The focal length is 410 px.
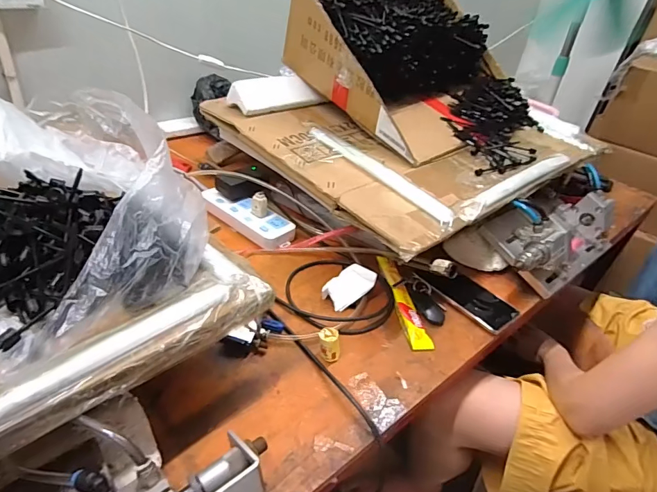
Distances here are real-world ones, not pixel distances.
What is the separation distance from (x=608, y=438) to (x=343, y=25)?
2.573 feet

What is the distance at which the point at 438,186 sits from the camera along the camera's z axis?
27.49 inches

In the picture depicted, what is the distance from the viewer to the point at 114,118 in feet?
1.817

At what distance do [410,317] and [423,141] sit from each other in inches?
14.21

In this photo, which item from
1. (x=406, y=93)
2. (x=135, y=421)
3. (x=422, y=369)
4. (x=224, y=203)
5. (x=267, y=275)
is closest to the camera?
(x=135, y=421)

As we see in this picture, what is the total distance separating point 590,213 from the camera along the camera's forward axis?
2.690 feet

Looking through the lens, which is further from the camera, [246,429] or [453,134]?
[453,134]

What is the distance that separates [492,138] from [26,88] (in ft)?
3.188

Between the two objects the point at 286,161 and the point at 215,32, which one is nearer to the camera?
the point at 286,161

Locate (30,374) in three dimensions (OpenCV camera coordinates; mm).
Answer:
(-235, 101, 313)

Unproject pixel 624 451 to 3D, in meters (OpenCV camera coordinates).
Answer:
(0.408, 0.284, 0.584)

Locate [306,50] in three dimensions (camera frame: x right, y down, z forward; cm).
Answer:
(-4.5, -39.7, 82.8)

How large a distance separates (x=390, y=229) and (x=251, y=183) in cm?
34.0

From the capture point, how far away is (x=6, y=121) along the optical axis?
0.444 meters

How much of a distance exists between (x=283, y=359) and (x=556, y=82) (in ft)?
4.499

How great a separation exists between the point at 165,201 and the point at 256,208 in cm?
34.6

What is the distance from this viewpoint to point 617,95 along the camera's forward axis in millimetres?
1801

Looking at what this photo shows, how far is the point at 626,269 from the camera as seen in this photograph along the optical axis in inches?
64.15

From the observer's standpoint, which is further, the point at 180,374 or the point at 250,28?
the point at 250,28

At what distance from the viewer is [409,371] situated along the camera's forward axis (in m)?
0.543

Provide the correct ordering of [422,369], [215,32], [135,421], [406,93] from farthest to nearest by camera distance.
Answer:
[215,32], [406,93], [422,369], [135,421]

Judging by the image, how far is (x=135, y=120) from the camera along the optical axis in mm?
484

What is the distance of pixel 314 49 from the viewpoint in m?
0.812
